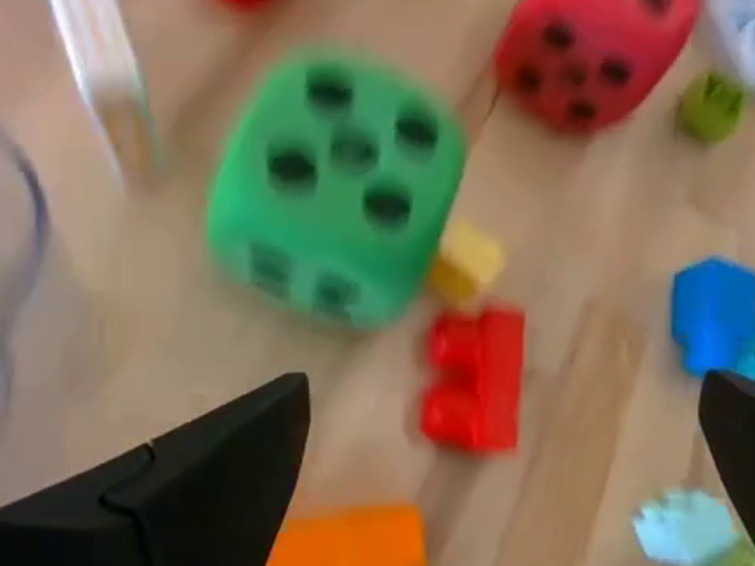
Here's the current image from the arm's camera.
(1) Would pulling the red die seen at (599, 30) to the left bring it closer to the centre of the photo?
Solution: Yes
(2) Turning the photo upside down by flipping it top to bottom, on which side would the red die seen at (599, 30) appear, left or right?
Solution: Right
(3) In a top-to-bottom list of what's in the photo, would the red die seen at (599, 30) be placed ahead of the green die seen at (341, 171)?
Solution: Yes
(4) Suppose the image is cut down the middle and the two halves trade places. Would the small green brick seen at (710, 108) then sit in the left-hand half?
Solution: Yes
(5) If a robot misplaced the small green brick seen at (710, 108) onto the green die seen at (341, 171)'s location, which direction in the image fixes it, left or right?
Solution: Right
